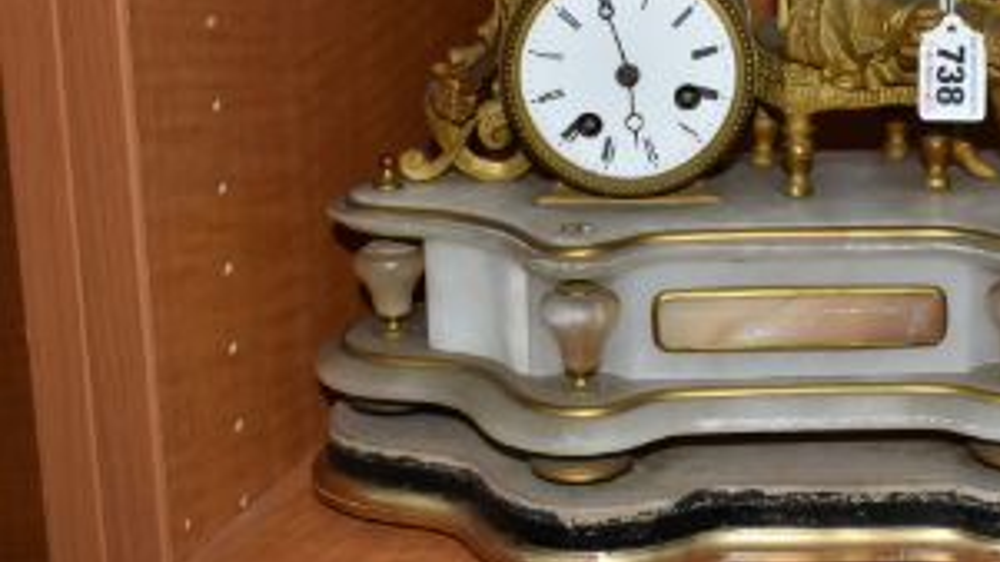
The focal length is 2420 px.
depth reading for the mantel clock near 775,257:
86.7 centimeters
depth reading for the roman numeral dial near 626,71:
88.2 centimeters
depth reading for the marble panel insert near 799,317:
87.0 centimeters
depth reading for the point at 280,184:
90.4 centimeters
